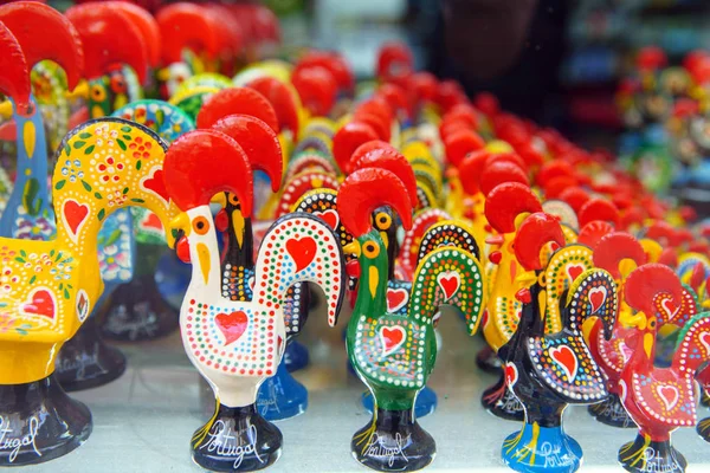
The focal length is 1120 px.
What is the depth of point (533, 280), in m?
0.351
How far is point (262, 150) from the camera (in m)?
0.355
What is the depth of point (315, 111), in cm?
53.7
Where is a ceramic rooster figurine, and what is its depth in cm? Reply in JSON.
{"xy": [240, 234], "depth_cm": 35.5}
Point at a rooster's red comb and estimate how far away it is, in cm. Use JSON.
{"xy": [207, 170], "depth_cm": 33.0}
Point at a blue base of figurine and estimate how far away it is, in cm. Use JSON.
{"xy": [419, 406], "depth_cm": 39.3}
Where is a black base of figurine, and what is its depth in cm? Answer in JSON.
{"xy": [137, 312], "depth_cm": 44.4}
